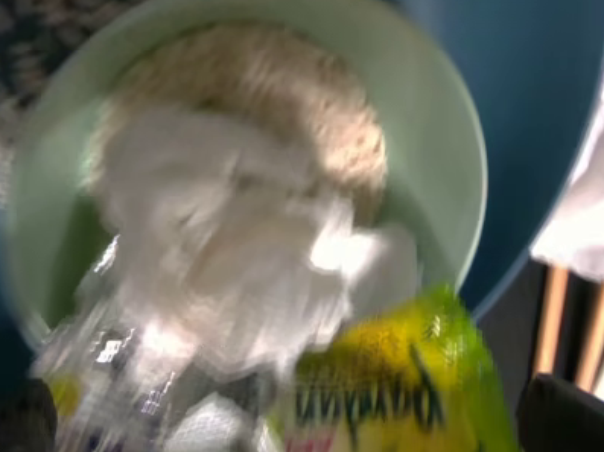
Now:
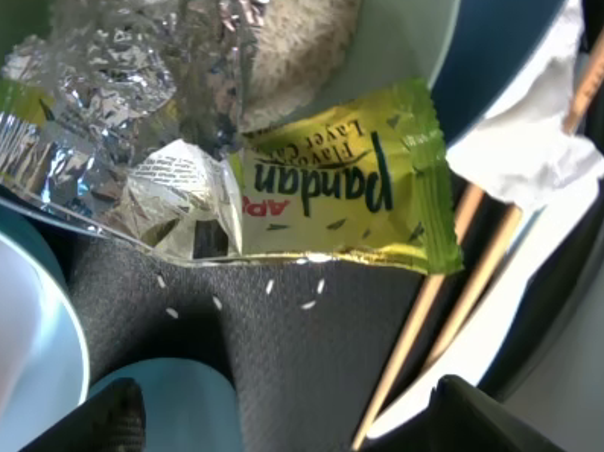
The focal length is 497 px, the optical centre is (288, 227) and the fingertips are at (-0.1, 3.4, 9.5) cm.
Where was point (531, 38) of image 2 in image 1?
[574, 137]
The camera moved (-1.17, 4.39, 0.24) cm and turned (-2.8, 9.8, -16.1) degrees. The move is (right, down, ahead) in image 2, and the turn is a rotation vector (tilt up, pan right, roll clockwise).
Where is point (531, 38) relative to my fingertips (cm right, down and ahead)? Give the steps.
In image 1: (574, 137)
Lens distortion: small
Corrected for the turn = (574, 137) rotated by (2.8, -9.8, 16.1) degrees = (488, 186)
Shift in y = 186 − 38 = 148 px
Pixels from centre = 186 − 227 = -41 px
Depth = (focal length × move down − pixels from centre × move ahead) / shift = (497 × 4.39 − (-41) × 0.24) / 148 = (2181.83 − (-9.84)) / 148 = 2191.67 / 148 = 14.8 cm
Right of the camera = (x − centre x) × depth / focal length = (531 − 288) × 14.8 / 497 = 7.2 cm
Down from the camera = (y − centre y) × depth / focal length = (38 − 227) × 14.8 / 497 = -5.6 cm
Offset = (right, down, depth) − fingertips = (7.2, -5.6, 14.8) − (-0.1, 3.4, 9.5) = (7.3, -9.0, 5.3) cm
Would closing now pinch that exact spot? no
